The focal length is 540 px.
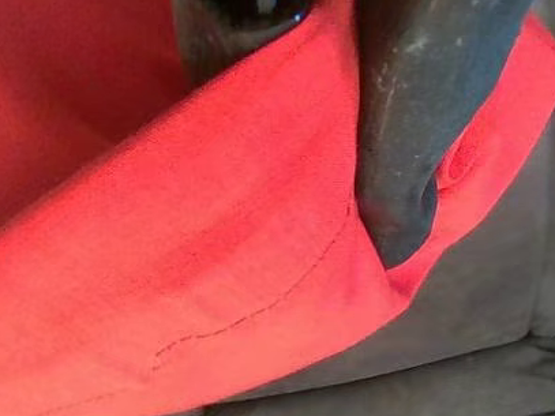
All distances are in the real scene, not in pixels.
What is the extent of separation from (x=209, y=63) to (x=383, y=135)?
0.069 feet

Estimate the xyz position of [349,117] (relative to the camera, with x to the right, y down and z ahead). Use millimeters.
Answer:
(8, -10, 62)

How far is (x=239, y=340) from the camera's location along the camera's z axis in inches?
3.06

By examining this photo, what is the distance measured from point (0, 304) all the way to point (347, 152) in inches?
1.78

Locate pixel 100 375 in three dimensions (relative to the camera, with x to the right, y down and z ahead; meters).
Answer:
(-0.026, 0.025, 0.078)

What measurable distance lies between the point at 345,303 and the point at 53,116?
0.165 feet

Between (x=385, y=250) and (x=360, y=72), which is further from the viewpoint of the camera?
(x=385, y=250)

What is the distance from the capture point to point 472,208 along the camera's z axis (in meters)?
0.101

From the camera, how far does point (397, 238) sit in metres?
0.080

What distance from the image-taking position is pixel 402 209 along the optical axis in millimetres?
73

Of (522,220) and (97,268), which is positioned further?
(522,220)

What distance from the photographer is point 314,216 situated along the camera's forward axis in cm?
6.6

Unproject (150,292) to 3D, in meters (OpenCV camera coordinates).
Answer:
(-0.016, 0.011, 0.066)

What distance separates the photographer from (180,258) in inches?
2.49

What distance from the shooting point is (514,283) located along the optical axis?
0.598 meters

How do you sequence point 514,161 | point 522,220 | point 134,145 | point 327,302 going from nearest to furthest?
point 134,145, point 327,302, point 514,161, point 522,220

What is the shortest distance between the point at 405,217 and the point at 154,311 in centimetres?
3.6

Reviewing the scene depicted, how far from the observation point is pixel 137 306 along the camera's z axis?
2.64 inches

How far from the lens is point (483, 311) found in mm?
629

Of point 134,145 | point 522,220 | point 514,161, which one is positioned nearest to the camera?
point 134,145

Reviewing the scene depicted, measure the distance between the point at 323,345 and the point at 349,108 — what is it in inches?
1.63
